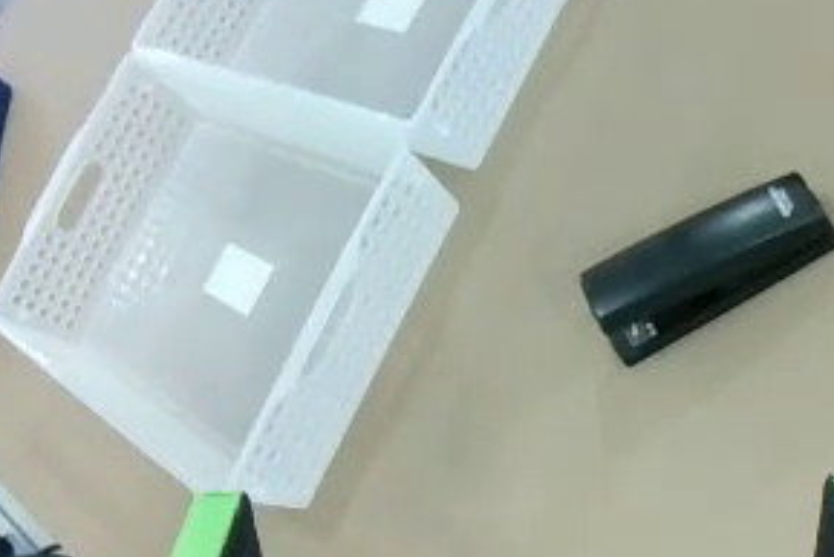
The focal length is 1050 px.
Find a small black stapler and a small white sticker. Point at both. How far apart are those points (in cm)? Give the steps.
Small black stapler: pixel (679, 278), depth: about 45.9 cm
Small white sticker: pixel (391, 4), depth: about 69.2 cm
Offset in the image plane: about 23.1 cm
Depth offset = 69.2 - 45.9 = 23.3 cm
Total distance = sqrt(offset in the image plane^2 + depth offset^2) = sqrt(23.1^2 + 23.3^2) = 32.8 cm
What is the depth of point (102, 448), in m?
0.655
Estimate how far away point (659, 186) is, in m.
0.533
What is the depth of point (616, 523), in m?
0.469
